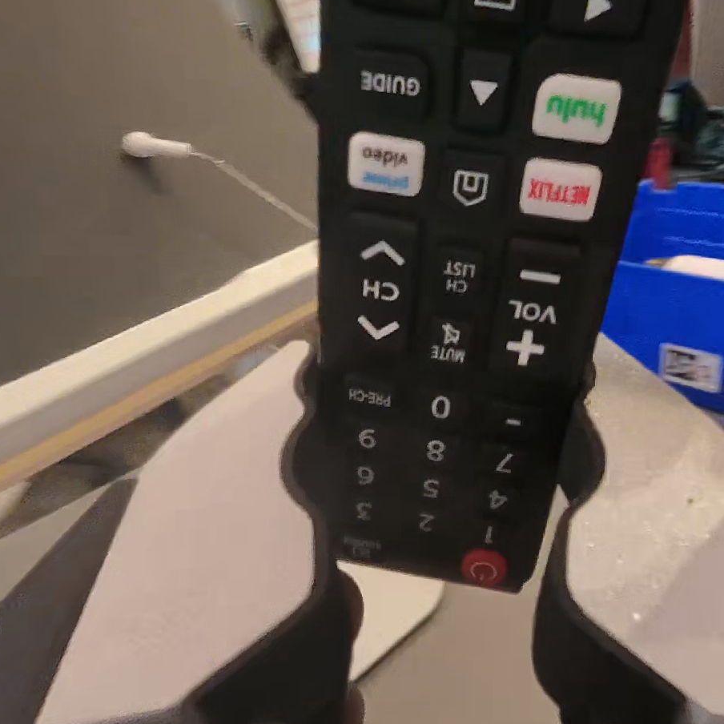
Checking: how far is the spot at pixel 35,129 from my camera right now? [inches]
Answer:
10.9in.
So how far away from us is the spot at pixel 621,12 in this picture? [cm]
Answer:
7.7cm.
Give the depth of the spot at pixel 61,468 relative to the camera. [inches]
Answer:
74.9in.
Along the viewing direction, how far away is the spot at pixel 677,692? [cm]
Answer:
5.8cm.
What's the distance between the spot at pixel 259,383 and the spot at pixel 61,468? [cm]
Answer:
198.2cm.
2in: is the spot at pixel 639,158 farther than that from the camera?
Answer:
Yes.
